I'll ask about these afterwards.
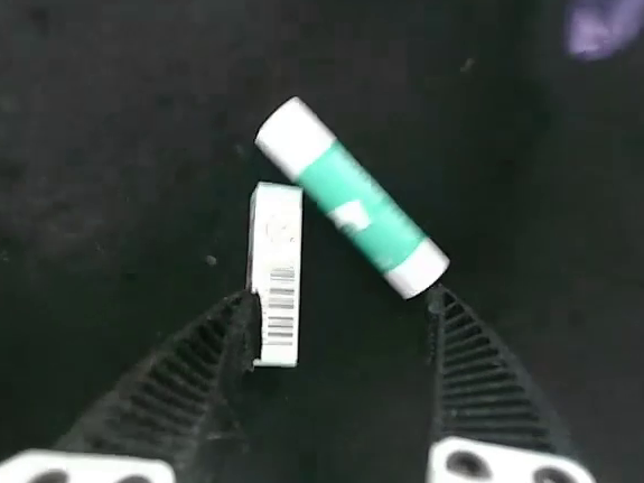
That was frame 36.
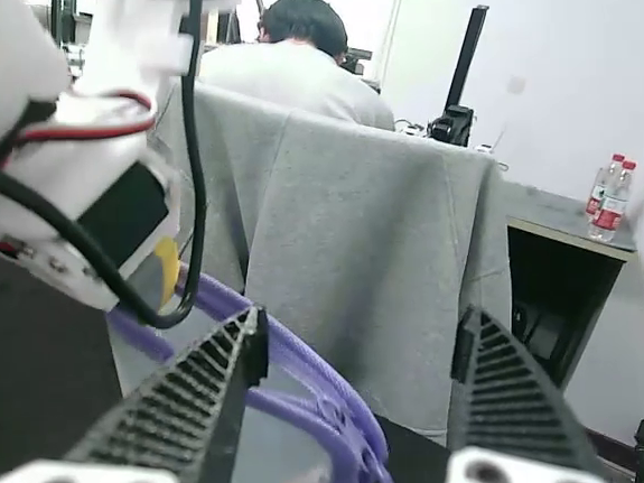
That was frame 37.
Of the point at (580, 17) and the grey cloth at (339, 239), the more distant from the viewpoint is the point at (580, 17).
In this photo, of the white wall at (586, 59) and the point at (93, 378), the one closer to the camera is the point at (93, 378).
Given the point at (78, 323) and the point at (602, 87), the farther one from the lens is the point at (602, 87).
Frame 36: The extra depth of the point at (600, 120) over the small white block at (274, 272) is 57 mm.
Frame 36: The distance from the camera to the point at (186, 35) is 186 mm.
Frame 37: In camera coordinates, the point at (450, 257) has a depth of 607 mm.
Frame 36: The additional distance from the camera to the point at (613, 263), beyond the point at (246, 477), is 44 mm.
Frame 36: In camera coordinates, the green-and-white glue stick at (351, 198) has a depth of 174 mm.
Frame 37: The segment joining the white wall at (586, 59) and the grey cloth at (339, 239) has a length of 1454 mm.
